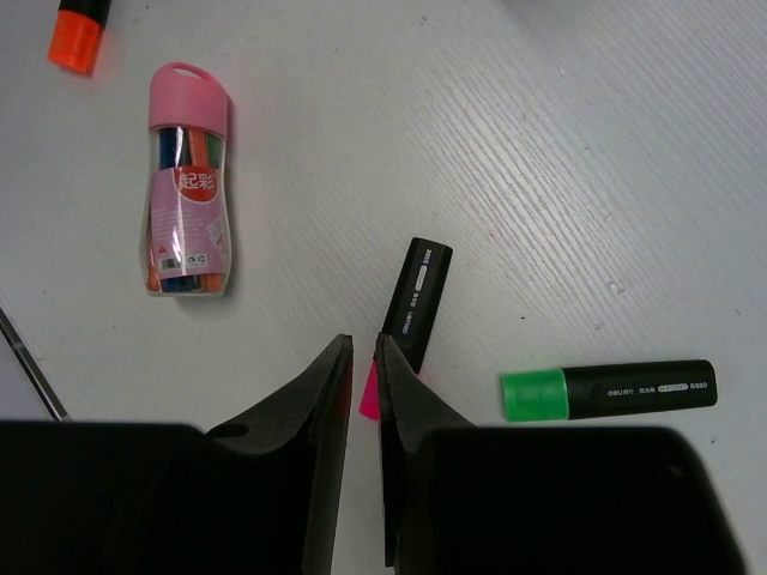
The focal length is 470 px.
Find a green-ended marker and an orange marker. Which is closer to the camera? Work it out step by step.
Green-ended marker: pixel (632, 388), depth ≈ 23.8 cm
Orange marker: pixel (80, 20), depth ≈ 29.4 cm
Compare the depths: 23.8 < 29.4
Answer: green-ended marker
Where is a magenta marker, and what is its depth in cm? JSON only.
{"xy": [414, 306], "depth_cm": 25.8}
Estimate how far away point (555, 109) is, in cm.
25.4
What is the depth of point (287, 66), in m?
0.283
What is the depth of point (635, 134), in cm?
24.7
